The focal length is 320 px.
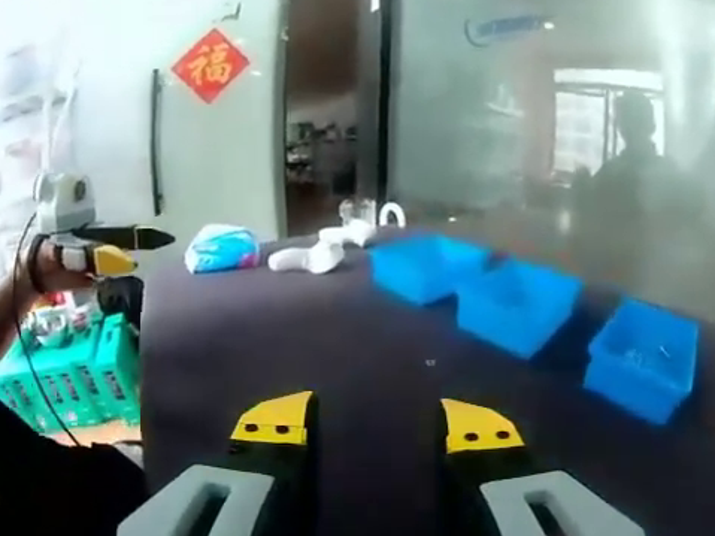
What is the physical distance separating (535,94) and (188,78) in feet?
5.299

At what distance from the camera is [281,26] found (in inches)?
53.62

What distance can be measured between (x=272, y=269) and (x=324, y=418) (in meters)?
0.365

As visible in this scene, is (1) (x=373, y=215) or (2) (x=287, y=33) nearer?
(1) (x=373, y=215)

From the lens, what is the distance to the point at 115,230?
291mm

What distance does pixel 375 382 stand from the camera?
289 millimetres

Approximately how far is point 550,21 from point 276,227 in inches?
64.78

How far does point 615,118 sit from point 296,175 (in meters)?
1.546

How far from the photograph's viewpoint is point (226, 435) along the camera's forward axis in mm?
220

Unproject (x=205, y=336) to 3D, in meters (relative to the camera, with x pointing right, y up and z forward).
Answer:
(-0.189, -0.086, 0.354)

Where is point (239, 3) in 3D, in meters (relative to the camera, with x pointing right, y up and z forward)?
(-0.702, 1.438, 1.204)

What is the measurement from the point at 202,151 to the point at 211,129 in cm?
12.8

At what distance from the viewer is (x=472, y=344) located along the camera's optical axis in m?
0.341

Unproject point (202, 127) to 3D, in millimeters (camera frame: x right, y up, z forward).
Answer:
(-837, 721, 1409)

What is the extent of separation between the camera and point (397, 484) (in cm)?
18.2

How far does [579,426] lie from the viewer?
0.200m

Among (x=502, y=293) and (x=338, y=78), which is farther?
(x=338, y=78)

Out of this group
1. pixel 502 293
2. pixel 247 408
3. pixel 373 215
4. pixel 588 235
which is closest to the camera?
pixel 247 408

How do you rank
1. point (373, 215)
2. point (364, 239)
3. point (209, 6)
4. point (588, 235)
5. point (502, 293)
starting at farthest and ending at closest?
point (209, 6) > point (373, 215) > point (364, 239) > point (588, 235) > point (502, 293)

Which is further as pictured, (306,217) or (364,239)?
(306,217)

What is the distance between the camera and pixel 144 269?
1499 millimetres

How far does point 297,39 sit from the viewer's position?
53.23 inches

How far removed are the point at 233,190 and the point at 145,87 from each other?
801 mm
